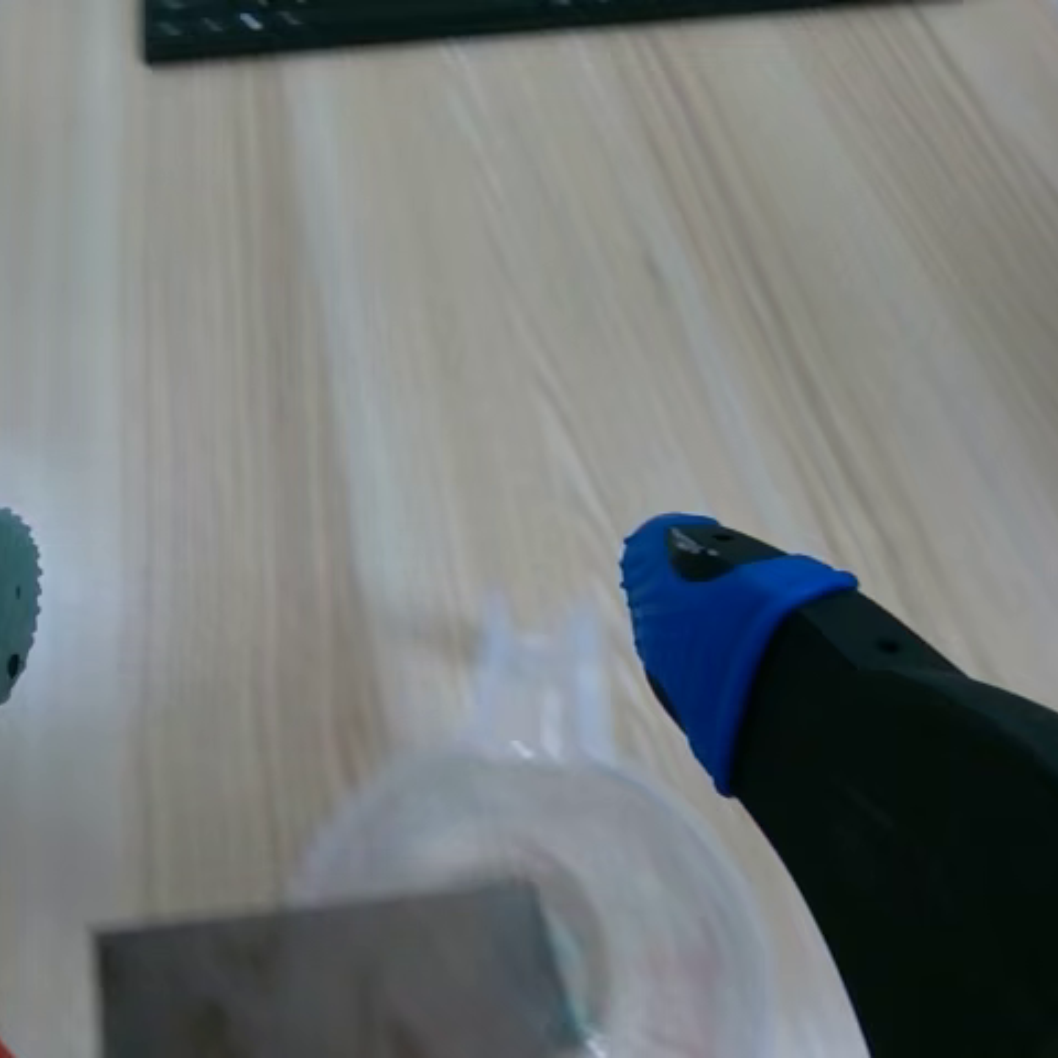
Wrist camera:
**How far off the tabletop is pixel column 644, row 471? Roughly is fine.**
0 cm.

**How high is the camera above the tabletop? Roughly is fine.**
27 cm.

